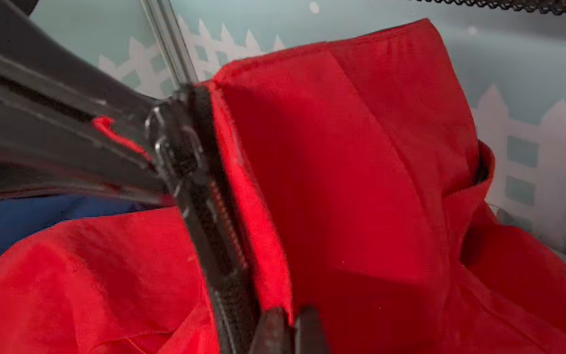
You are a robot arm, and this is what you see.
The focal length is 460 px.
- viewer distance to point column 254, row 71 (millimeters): 115
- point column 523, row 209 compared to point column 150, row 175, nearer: point column 150, row 175
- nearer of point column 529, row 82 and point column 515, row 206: point column 529, row 82
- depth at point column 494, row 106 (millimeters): 462
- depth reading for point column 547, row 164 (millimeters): 462
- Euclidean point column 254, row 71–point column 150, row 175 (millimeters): 35
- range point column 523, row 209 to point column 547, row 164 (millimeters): 70
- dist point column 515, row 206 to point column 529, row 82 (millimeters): 153
